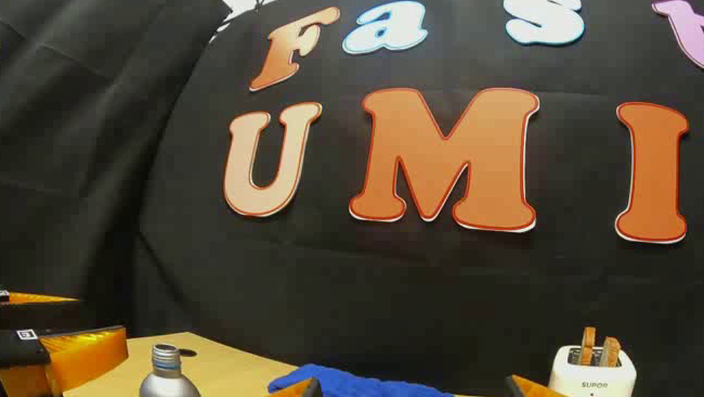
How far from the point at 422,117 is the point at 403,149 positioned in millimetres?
84

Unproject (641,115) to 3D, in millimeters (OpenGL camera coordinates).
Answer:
(504, 191, -443)

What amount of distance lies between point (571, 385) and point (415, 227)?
42.0cm

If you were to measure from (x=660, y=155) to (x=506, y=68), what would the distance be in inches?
14.14

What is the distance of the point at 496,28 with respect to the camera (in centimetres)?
65.4

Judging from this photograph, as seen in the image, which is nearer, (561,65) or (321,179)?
(561,65)

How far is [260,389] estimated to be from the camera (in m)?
0.53

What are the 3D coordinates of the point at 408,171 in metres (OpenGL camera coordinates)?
(0.109, 0.059, -0.664)

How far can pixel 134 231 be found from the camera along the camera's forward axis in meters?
0.95

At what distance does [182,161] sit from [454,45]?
2.912 ft

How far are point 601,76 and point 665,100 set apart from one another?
0.458 ft

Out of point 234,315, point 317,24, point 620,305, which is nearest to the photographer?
point 620,305

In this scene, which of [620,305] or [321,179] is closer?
[620,305]

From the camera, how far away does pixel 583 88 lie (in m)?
0.52

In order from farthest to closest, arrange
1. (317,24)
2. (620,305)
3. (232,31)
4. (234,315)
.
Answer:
(232,31)
(317,24)
(234,315)
(620,305)

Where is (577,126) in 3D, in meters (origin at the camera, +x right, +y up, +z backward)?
(0.393, 0.159, -0.510)

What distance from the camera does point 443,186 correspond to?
624mm

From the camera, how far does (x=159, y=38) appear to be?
96.7cm

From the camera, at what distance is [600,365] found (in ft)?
1.12

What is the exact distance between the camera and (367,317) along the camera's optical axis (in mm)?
654

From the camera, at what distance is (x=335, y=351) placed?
0.67 metres

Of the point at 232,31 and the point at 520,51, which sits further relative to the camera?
the point at 232,31

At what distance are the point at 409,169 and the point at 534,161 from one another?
23.8 centimetres
